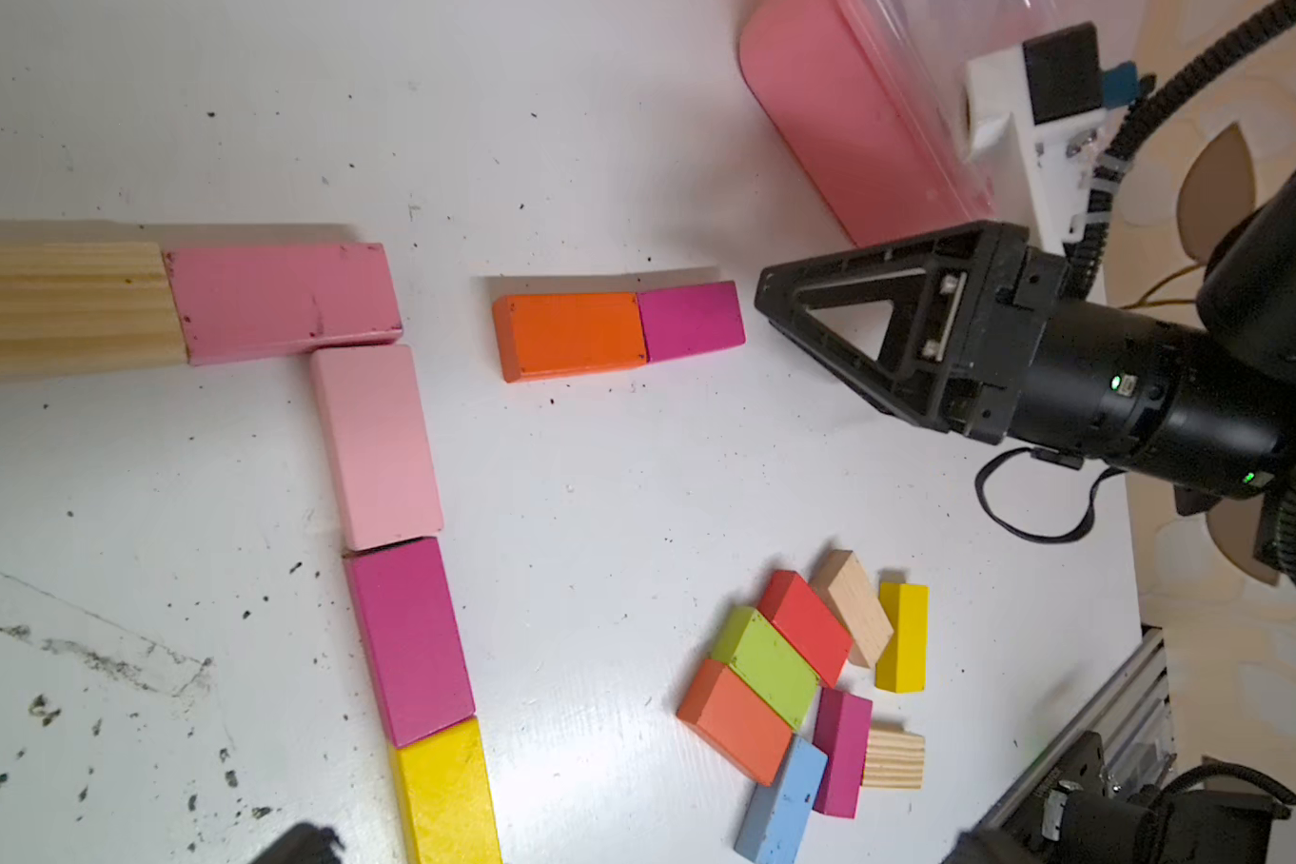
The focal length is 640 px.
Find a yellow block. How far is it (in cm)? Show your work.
Position in the image: (439, 767)
Opposite edges: (405, 828), (493, 813)
Span in the image = sqrt((493 - 405)^2 + (828 - 813)^2) = 89 px
Actual span ≈ 2.9 cm
Distance from the camera = focal length * actual span / span in the image = 640 * 2.9 / 89 = 20.9 cm
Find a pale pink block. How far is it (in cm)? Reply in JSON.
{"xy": [363, 378], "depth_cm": 20.6}
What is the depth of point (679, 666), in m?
0.294
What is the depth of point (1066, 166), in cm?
24.2
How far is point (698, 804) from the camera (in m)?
0.298
